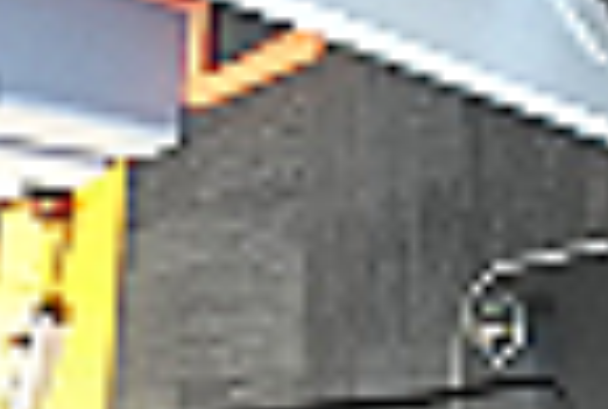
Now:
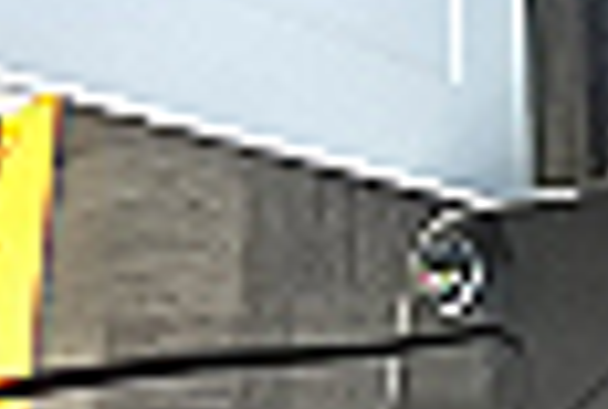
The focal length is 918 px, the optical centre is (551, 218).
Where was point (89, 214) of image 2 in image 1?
[162, 278]
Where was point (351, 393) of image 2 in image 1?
out of view
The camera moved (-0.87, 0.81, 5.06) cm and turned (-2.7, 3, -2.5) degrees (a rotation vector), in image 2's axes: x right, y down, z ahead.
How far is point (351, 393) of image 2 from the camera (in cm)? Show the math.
In image 1: out of view, so can't triangulate
Estimated depth ≈ 108.5 cm
